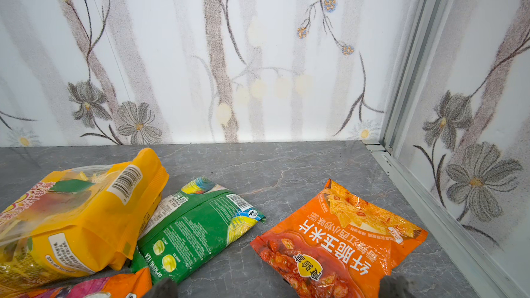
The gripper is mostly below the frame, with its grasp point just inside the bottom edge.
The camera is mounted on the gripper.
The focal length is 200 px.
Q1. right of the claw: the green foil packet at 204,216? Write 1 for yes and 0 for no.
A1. 0

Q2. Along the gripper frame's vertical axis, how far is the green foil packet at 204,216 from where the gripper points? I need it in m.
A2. 0.065 down

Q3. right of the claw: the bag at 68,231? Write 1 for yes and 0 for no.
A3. 0

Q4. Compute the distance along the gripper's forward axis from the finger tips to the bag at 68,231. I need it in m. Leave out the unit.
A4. 0.070

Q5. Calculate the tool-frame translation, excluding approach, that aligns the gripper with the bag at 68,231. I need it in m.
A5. 0.169 left, 0.028 down

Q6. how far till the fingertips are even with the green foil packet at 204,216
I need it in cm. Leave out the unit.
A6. 13.6

